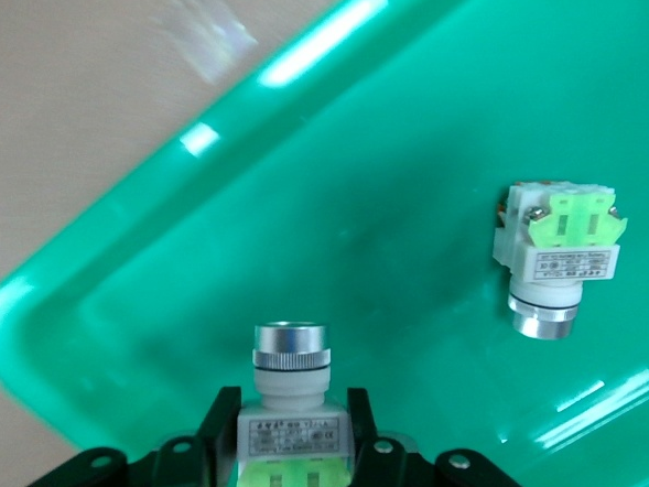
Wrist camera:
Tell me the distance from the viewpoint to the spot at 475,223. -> Around 7.6 in.
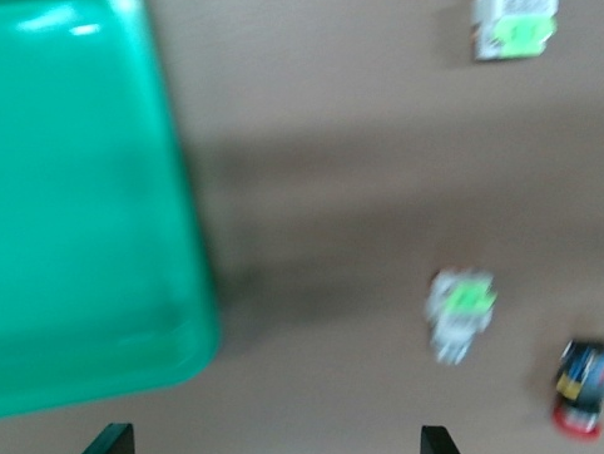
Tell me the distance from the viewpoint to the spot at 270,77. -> Around 11.9 in.
